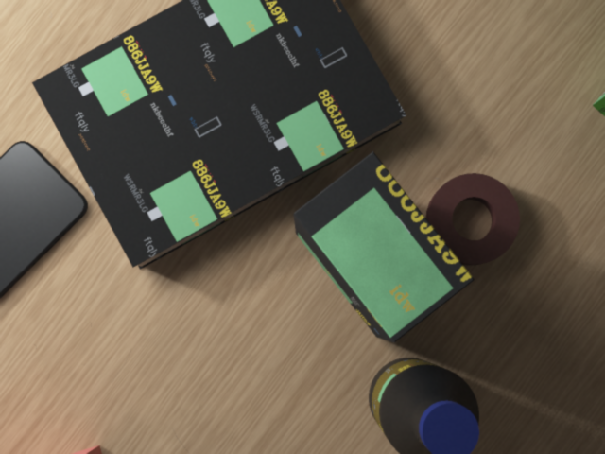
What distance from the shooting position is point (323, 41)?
788 millimetres

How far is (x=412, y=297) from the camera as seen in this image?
0.641 m

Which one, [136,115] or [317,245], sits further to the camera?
[136,115]

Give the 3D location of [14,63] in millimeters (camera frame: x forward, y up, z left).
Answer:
(822, 124, 219)

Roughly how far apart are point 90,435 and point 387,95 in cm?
33.2

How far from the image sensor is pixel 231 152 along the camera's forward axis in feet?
2.564

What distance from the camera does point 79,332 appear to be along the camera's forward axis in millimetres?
806

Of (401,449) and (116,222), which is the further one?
(116,222)

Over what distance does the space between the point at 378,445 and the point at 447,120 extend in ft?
0.815

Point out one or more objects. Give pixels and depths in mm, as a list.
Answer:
- bottle (424, 408): 598 mm

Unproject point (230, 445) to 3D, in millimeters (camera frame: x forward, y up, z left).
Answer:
(799, -162, 53)

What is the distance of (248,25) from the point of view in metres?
0.789

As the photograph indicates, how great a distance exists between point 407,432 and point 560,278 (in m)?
0.235

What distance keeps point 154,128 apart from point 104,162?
0.044m

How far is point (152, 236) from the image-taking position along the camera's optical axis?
2.549ft

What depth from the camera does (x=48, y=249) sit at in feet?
2.643

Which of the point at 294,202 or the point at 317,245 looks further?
the point at 294,202

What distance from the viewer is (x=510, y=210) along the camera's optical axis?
79.3cm
